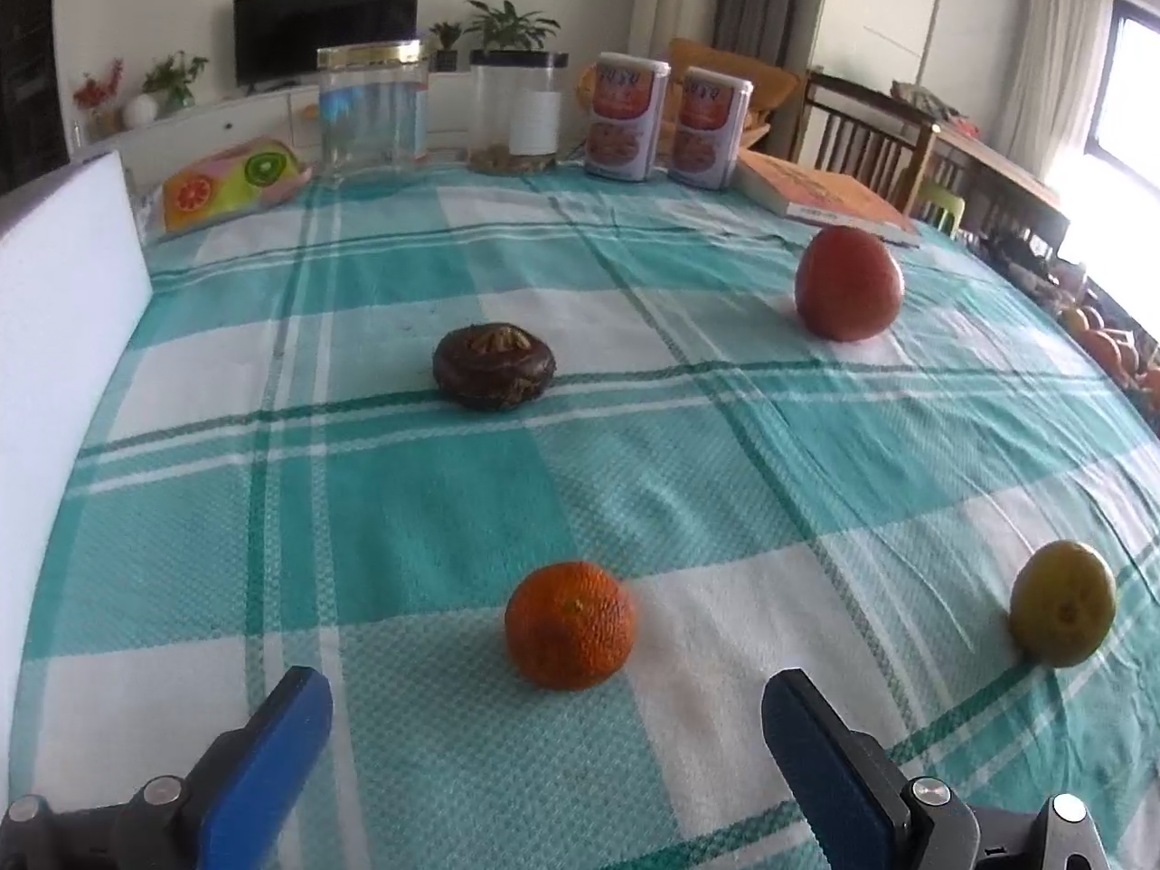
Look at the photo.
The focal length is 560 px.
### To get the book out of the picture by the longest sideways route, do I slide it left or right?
left

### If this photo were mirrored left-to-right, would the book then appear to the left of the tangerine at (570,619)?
yes

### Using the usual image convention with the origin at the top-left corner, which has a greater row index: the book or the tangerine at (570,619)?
the tangerine

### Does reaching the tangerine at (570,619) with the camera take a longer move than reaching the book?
no

